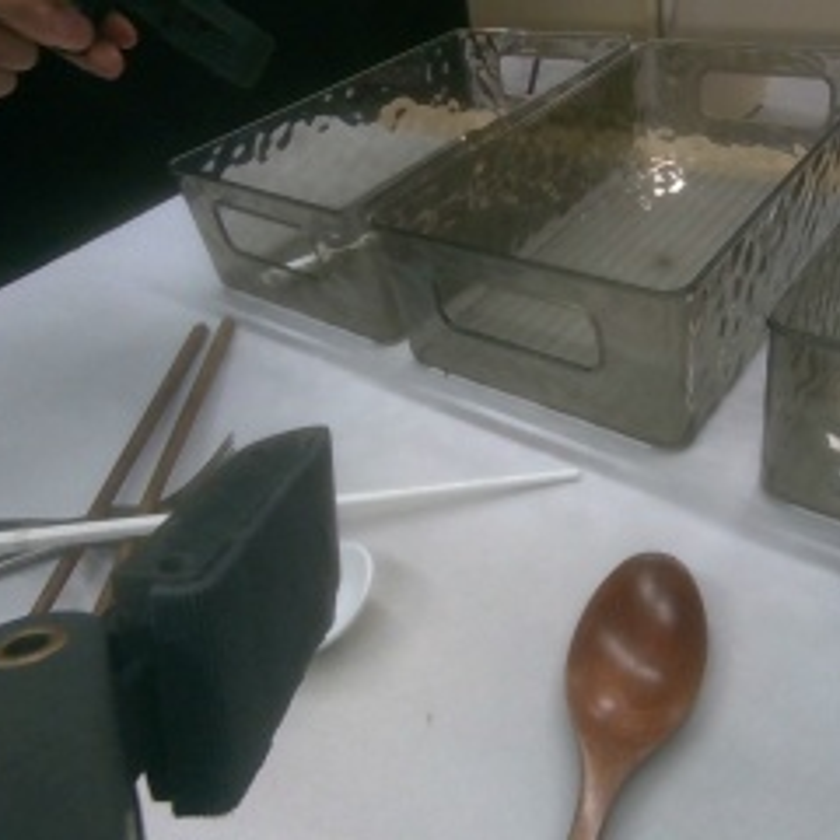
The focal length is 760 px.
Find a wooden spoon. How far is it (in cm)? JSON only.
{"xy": [631, 673], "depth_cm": 22.3}
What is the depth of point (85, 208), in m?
0.65
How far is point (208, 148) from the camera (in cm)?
43.1
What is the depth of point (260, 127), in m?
0.46
